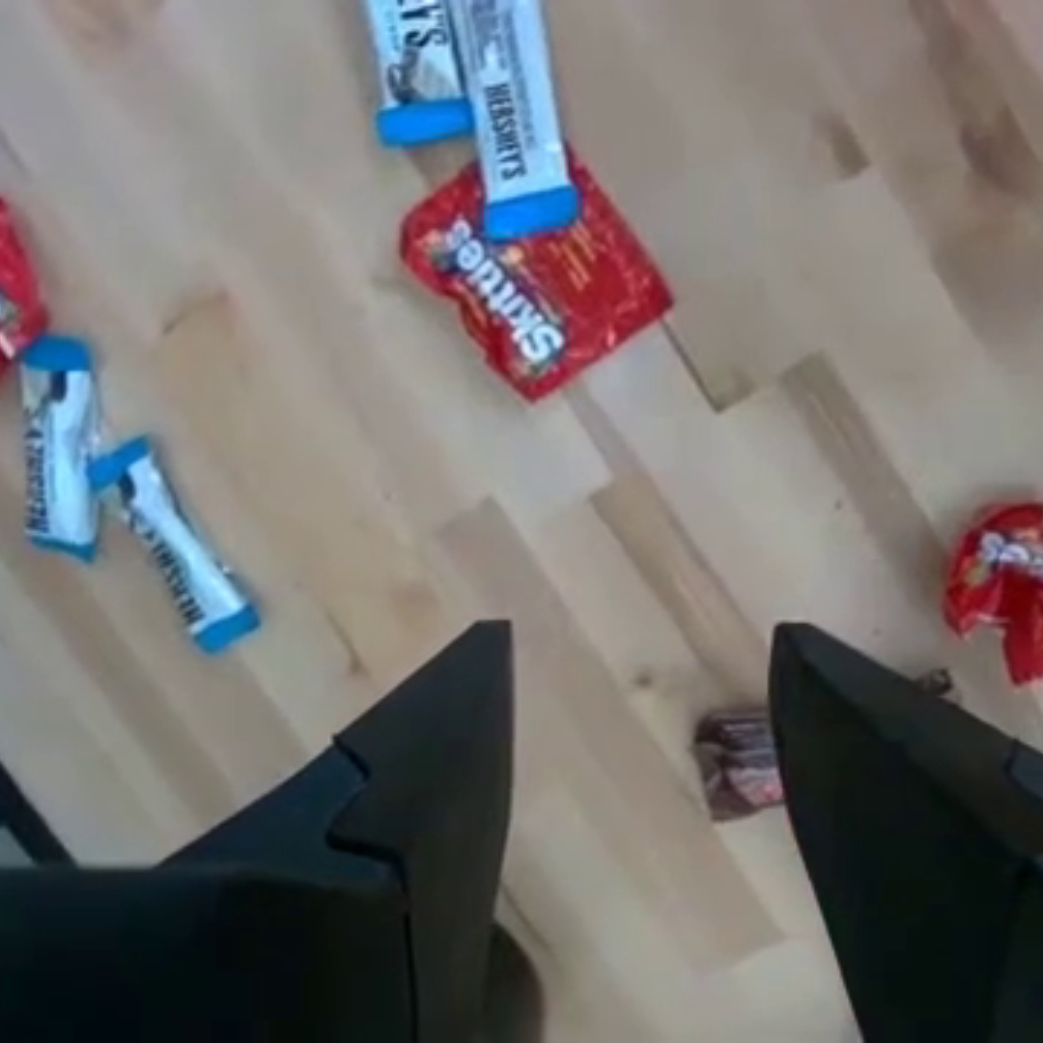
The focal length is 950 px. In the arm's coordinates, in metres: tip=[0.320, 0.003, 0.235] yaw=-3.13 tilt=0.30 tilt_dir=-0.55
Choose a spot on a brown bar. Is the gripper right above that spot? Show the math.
Brown bar: pixel (740, 760)
Where the gripper would land: (776, 435)
Offset right in the picture ≈ -0.006 m
Offset up in the picture ≈ -0.119 m
Picture right, in the arm's axes = (cos(yaw), sin(yaw)) = (cos(-3.13), sin(-3.13)) = (-1.000, -0.012)
Picture up, in the arm's axes = (-sin(yaw), cos(yaw)) = (0.012, -1.000)
Move = offset right × picture right + offset up × picture up = -0.006 × (-1.000, -0.012) + (-0.119) × (0.012, -1.000) = (0.005, 0.119) m
New position = tip + move = (0.320, 0.003) + (0.005, 0.119) = (0.325, 0.122) m
Length of the move = √(0.005² + 0.119²) = 0.119 m
Lined up (within 0.02 m)? 0.119 ≥ 0.02, so no
